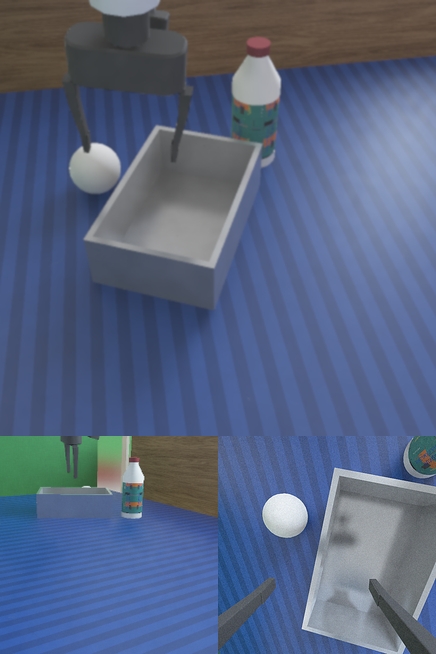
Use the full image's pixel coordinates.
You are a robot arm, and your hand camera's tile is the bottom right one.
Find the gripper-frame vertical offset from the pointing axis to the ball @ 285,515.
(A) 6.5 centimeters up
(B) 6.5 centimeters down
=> A
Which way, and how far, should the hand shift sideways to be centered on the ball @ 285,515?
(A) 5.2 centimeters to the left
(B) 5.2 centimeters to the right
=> A
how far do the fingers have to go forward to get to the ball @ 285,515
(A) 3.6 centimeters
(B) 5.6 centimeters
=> B
